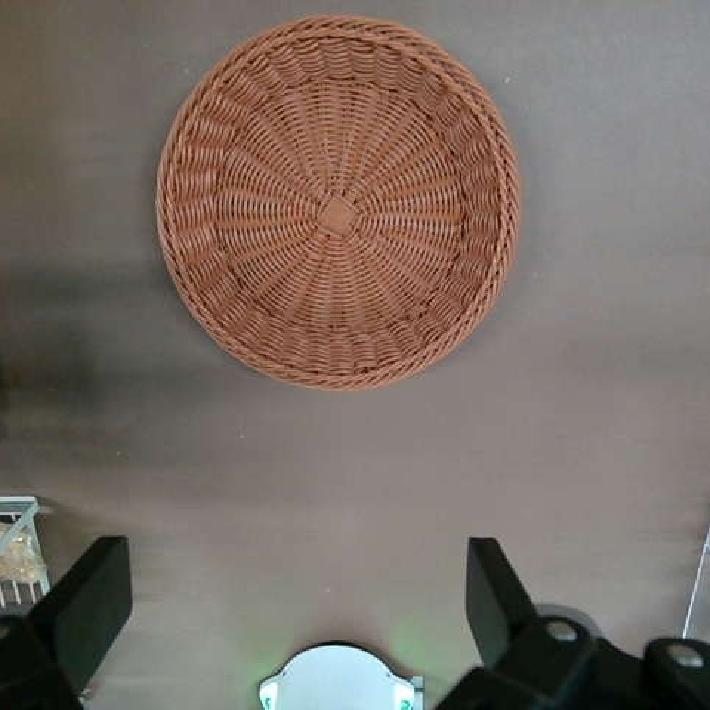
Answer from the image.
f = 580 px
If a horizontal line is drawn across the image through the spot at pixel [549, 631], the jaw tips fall above it.
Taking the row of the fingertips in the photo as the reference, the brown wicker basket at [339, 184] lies above it.
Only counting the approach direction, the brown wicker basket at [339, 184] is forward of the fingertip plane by 0.357 m.
